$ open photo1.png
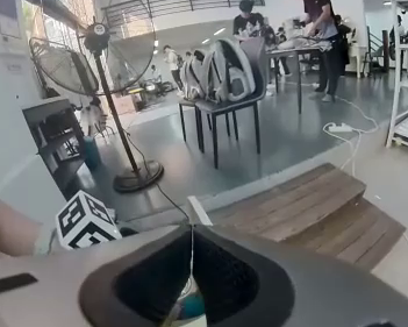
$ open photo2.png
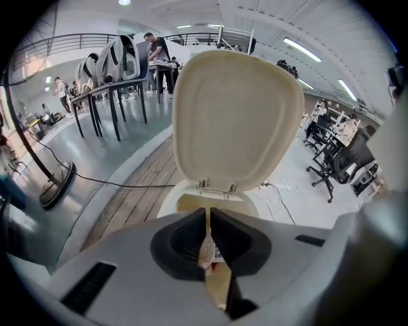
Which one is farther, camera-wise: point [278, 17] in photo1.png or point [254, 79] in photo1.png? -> Point [278, 17] in photo1.png
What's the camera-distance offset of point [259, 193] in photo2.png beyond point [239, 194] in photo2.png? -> Roughly 0.58 meters
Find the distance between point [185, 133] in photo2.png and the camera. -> Roughly 0.14 meters
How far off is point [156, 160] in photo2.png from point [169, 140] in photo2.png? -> Roughly 0.28 meters
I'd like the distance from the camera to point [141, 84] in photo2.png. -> Roughly 0.59 meters
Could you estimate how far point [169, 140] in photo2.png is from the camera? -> Roughly 0.86 meters
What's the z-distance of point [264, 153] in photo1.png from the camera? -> Roughly 1.28 meters
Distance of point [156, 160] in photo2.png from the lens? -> Roughly 0.65 meters
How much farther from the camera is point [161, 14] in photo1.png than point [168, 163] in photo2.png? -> 3.48 meters
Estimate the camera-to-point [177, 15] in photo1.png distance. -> Roughly 4.27 meters
